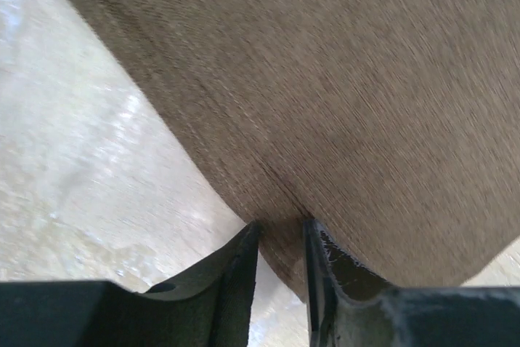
(1) How far does the arm still need to advance before the fingertips are even with the cloth near 390,116?
Solution: 1.4in
(2) Is the gripper's aim off the cloth near 390,116 by no more than 1in?
Solution: no
